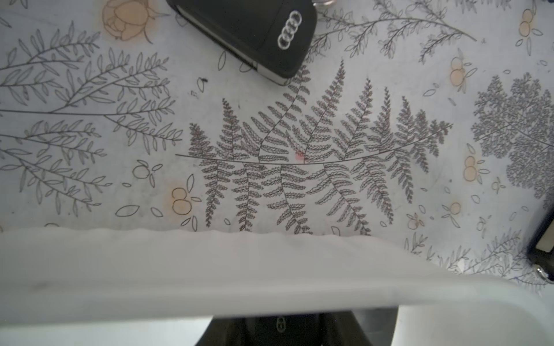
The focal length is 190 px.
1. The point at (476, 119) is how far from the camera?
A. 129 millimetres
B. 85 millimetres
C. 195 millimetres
A. 129 millimetres
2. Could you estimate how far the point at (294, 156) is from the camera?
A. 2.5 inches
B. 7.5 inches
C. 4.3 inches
C. 4.3 inches
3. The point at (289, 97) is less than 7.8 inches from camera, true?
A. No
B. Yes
B. Yes
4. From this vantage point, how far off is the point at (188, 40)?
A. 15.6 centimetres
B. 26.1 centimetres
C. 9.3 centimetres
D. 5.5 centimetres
C. 9.3 centimetres
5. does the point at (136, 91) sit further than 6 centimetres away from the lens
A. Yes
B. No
A. Yes
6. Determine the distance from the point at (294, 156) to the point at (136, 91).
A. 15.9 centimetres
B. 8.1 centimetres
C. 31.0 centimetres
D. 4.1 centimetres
B. 8.1 centimetres
